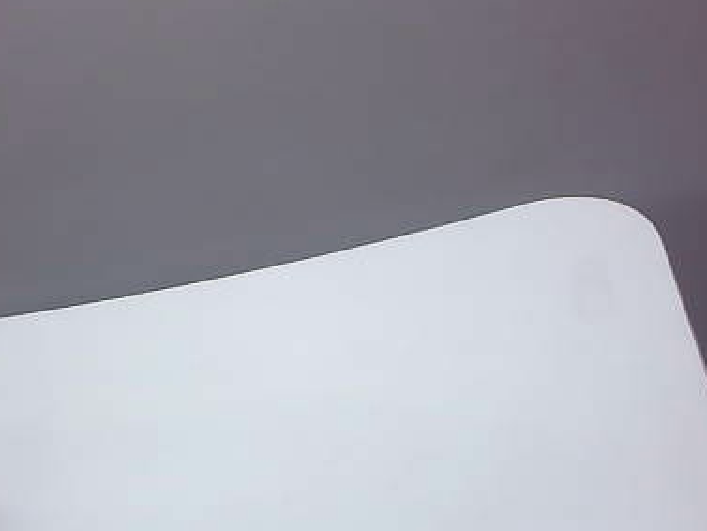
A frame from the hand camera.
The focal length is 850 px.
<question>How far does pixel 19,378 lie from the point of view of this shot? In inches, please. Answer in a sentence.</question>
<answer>The z-distance from the camera to pixel 19,378 is 18.6 inches.</answer>
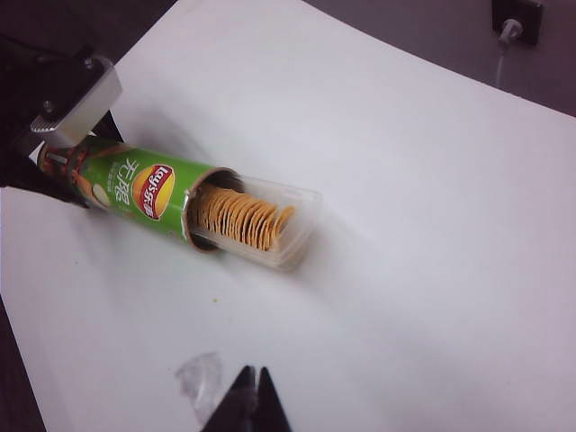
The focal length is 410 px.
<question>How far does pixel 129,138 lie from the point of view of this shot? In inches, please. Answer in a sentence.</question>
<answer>The z-distance from the camera to pixel 129,138 is 18.4 inches.</answer>
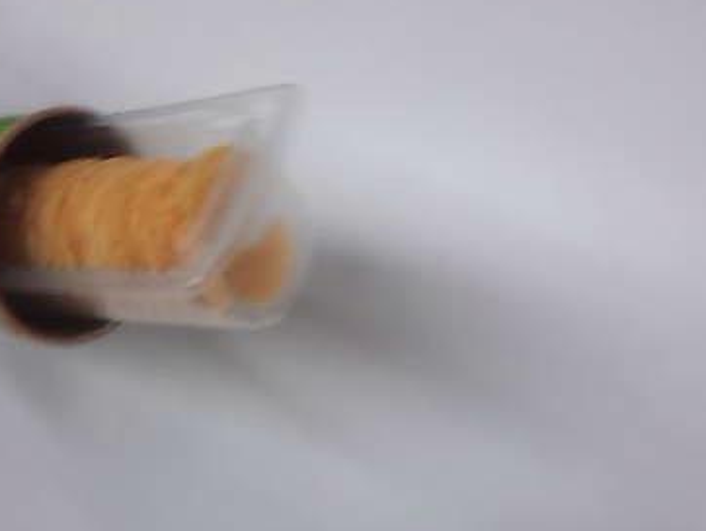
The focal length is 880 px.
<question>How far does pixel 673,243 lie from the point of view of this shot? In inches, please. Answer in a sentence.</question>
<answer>The z-distance from the camera to pixel 673,243 is 10.7 inches.</answer>
